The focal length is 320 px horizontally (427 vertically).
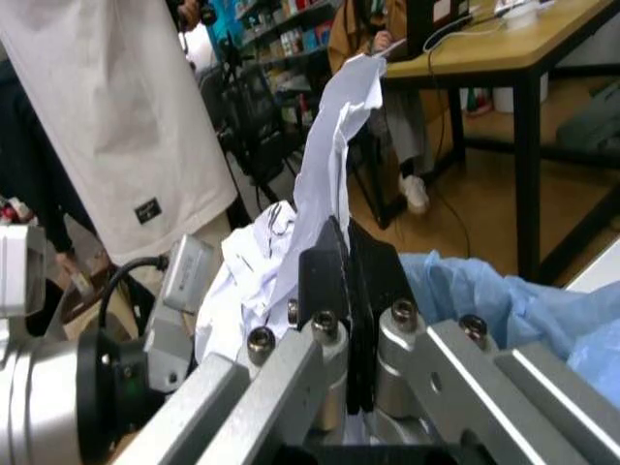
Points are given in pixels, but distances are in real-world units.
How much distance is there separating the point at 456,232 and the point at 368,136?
0.616m

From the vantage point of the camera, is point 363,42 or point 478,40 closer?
point 478,40

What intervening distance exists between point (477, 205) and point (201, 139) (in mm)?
1582

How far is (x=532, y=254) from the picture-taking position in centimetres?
109.7

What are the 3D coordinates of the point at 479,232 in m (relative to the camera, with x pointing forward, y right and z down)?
(1.594, 0.876, 0.007)

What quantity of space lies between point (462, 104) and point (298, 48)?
1.394 meters

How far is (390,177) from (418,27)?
3.058ft

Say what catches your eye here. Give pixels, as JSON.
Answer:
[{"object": "paper", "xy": [329, 145]}, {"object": "blue bag", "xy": [504, 300]}]

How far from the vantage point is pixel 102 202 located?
2.101 feet

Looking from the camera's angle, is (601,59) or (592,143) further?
(601,59)

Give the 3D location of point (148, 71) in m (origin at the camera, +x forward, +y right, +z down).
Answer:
(0.622, -0.315, -0.238)

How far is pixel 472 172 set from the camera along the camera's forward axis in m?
1.977

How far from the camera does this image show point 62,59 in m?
0.566

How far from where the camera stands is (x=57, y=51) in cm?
56.2

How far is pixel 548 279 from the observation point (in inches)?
48.13

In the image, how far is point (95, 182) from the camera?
24.55 inches

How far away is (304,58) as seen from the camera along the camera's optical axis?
2.463 metres

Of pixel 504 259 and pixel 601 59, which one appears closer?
pixel 504 259
